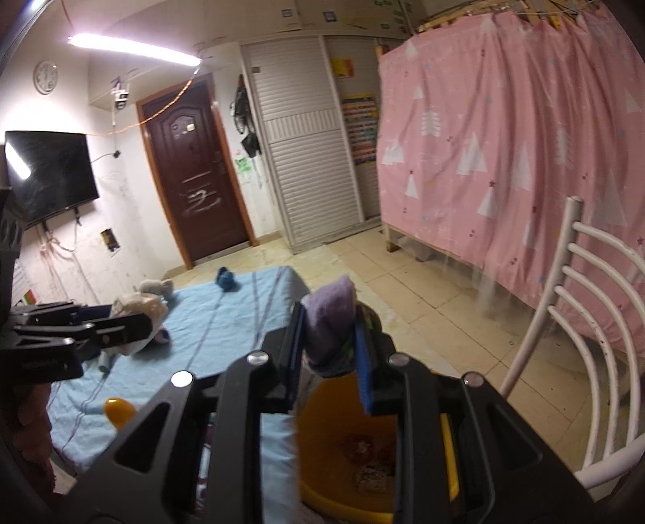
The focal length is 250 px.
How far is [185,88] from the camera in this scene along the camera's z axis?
1880 mm

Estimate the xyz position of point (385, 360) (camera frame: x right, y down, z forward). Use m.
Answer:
(0.020, 0.037, 0.079)

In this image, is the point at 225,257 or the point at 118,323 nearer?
the point at 118,323

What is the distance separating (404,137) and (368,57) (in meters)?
1.315

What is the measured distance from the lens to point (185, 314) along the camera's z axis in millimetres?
345

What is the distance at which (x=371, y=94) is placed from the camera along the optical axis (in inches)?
79.86

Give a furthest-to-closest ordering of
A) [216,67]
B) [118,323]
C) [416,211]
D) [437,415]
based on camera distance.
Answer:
[216,67] → [416,211] → [118,323] → [437,415]

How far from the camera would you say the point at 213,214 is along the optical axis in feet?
8.307

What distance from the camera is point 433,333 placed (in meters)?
1.113

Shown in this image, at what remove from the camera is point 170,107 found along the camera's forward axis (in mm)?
1943

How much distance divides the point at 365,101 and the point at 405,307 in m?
1.905

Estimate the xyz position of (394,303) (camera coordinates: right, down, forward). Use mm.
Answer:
(396, 289, 1395)

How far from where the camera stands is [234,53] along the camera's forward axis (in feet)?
5.488

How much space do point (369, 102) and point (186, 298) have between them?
236.6cm

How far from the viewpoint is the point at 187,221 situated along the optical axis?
2.427 metres

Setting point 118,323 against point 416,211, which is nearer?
point 118,323

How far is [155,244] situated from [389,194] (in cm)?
246.7

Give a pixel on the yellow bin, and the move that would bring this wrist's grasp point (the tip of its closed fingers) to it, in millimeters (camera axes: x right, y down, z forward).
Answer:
[355, 443], offset (53, 321, 237)

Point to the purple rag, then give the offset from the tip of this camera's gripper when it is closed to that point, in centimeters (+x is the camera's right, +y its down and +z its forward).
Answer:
(329, 323), offset (0.0, -0.7, -2.5)
